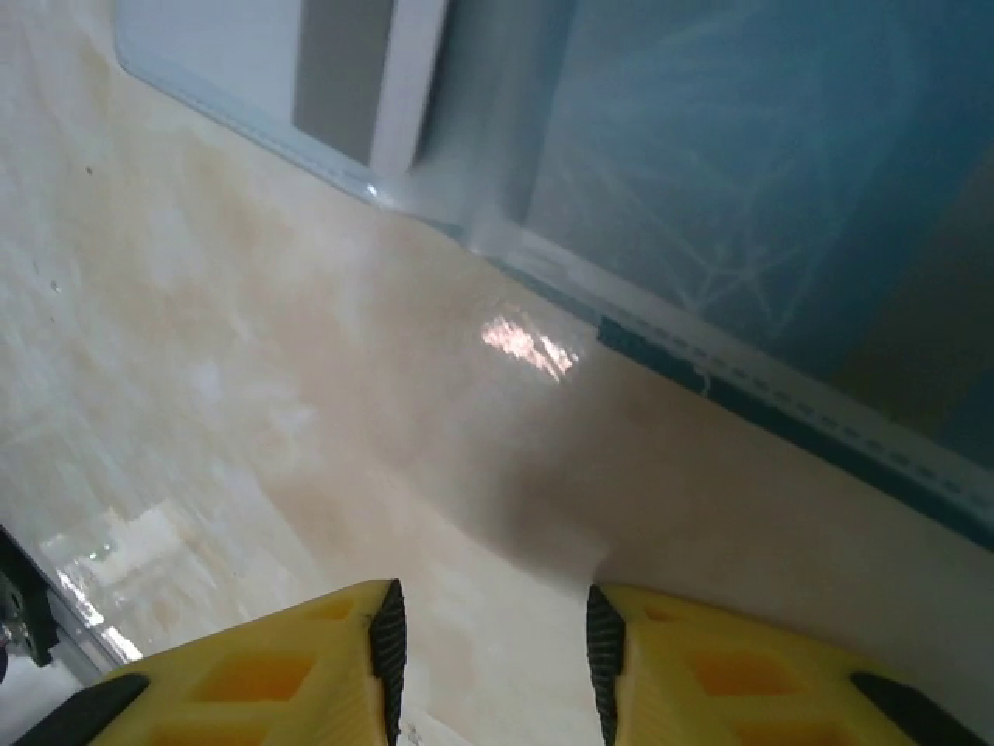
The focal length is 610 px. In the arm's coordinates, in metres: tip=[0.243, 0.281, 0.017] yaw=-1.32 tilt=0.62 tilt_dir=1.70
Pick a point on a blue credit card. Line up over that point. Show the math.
Blue credit card: at (730, 187)
Where the gripper would land: (524, 586)
Error right in the picture: about 0.025 m
Error up in the picture: about 0.063 m
Picture right, in the arm's axes = (cos(yaw), sin(yaw)) = (cos(-1.32), sin(-1.32)) = (0.248, -0.969)
Picture up, in the arm's axes = (-sin(yaw), cos(yaw)) = (0.969, 0.248)
Move = error right * picture right + error up * picture up = 0.025 * (0.248, -0.969) + 0.063 * (0.969, 0.248) = (0.067, -0.009) m
New position = tip + move = (0.243, 0.281) + (0.067, -0.009) = (0.310, 0.272) m
Length of the move = sqrt(0.067^2 + (-0.009)^2) = 0.068 m
Lined up to begin with (within 0.02 m)? 0.068 >= 0.02, so no
